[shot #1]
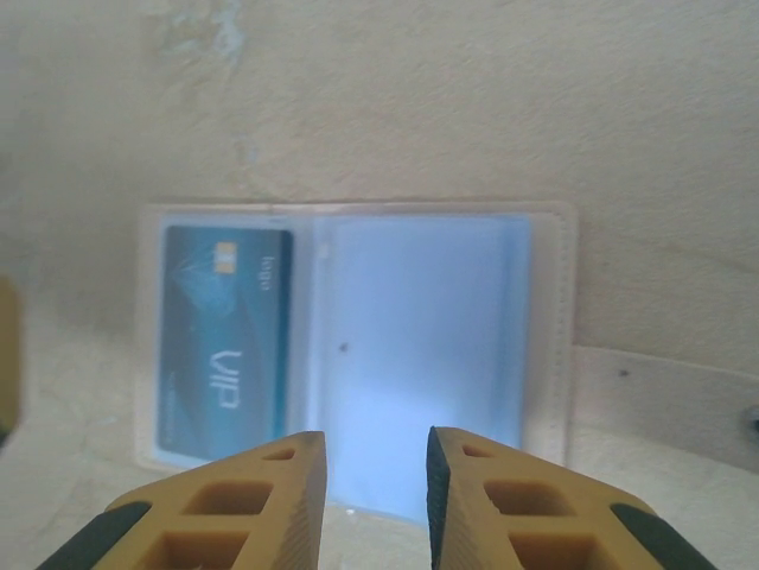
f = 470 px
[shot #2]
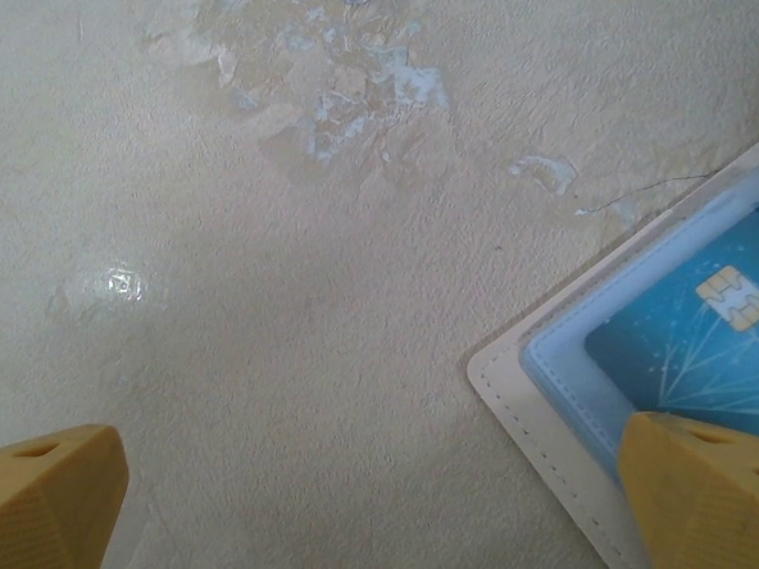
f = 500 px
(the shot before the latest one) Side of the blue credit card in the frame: left.
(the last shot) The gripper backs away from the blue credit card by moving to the left.
